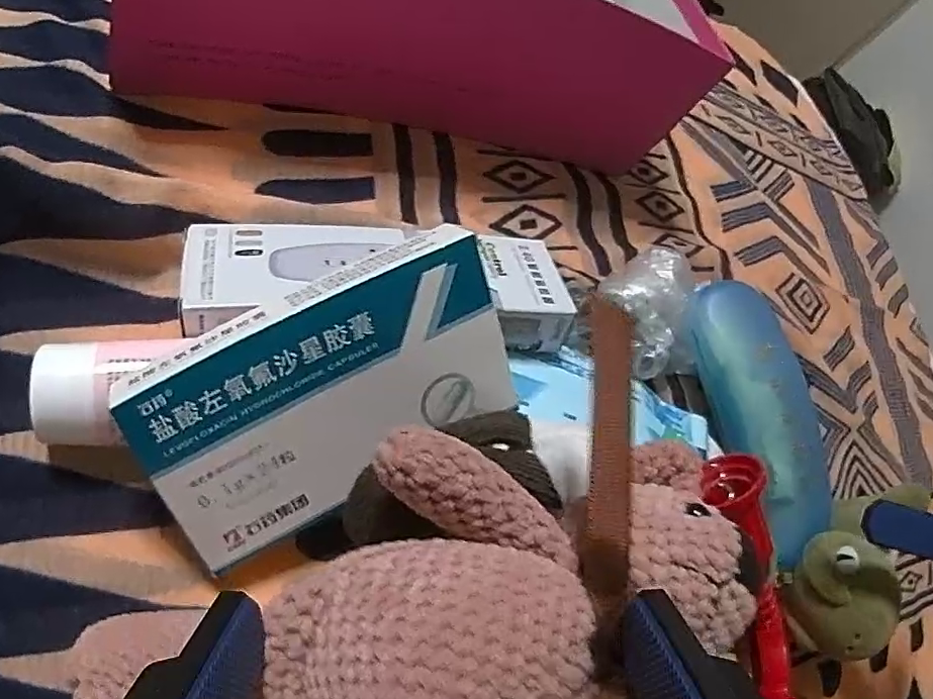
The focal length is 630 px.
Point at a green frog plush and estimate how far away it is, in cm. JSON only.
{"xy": [845, 587], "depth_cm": 23.2}
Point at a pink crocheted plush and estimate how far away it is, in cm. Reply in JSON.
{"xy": [430, 636], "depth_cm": 11.9}
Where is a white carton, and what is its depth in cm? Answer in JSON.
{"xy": [279, 267], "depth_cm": 20.2}
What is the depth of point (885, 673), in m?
0.315
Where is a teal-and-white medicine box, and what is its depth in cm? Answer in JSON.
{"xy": [319, 393], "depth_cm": 17.6}
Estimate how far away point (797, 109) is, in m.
0.541
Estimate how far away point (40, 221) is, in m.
0.181
